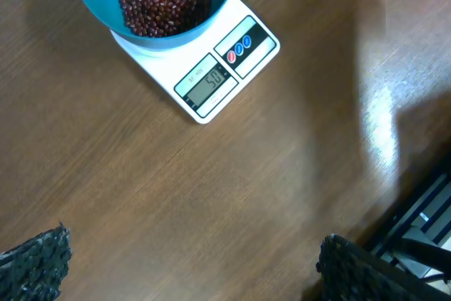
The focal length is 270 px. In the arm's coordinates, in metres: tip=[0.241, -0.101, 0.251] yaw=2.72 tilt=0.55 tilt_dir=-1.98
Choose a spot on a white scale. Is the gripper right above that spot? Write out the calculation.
White scale: pixel (203, 70)
Where the gripper would land: (200, 196)
Error right in the image: about 0.002 m
Error up in the image: about 0.161 m
Image right, in the arm's axes = (cos(yaw), sin(yaw)) = (cos(2.72), sin(2.72)) = (-0.912, 0.409)
Image up, in the arm's axes = (-sin(yaw), cos(yaw)) = (-0.409, -0.912)
Move = error right * image right + error up * image up = 0.002 * (-0.912, 0.409) + 0.161 * (-0.409, -0.912) = (-0.068, -0.146) m
Goal = tip + move = (0.241, -0.101) + (-0.068, -0.146) = (0.173, -0.247) m
Length of the move = sqrt((-0.068)^2 + (-0.146)^2) = 0.161 m
Lined up (within 0.02 m)? 0.161 >= 0.02, so no
